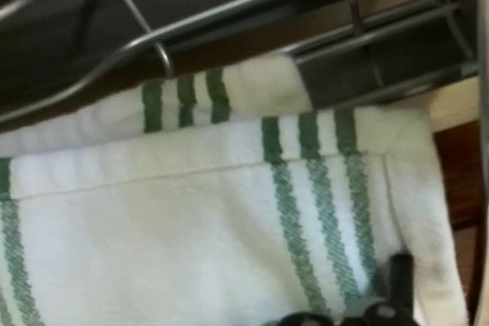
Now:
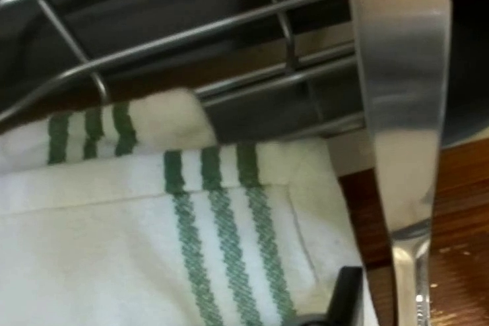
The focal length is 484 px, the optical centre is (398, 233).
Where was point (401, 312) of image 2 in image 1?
[488, 273]
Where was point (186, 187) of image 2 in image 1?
[284, 155]
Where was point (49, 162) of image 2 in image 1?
[145, 130]
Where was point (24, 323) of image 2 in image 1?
[128, 293]
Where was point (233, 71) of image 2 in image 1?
[297, 37]
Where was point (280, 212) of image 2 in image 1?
[375, 180]
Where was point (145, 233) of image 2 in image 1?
[243, 201]
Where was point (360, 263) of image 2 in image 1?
[456, 224]
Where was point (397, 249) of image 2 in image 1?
out of view
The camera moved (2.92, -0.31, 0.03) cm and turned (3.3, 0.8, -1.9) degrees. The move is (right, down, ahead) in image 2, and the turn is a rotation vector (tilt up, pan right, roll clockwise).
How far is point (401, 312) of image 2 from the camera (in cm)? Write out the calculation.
Match in image 1: (488, 273)
Lens distortion: small
Without the rotation = (488, 273) rotated by (-3.3, -0.8, 1.9) degrees = (480, 304)
Parallax in x = 480 - 401 = 79 px
Pixels from centre = 480 - 398 = 82 px
Depth = (focal length · move right - pixels from centre · move ahead) / parallax = (484 · 2.92 - 82 · 0.03) / 79 = (1413.28 - 2.46) / 79 = 1410.82 / 79 = 17.9 cm
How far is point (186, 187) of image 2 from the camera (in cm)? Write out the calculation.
Match in image 1: (284, 155)
Lens distortion: small
Without the rotation = (284, 155) rotated by (-3.3, -0.8, 1.9) degrees = (280, 179)
Parallax in x = 280 - 186 = 94 px
Pixels from centre = 280 - 398 = -118 px
Depth = (focal length · move right - pixels from centre · move ahead) / parallax = (484 · 2.92 - (-118) · 0.03) / 94 = (1413.28 - (-3.54)) / 94 = 1416.82 / 94 = 15.1 cm
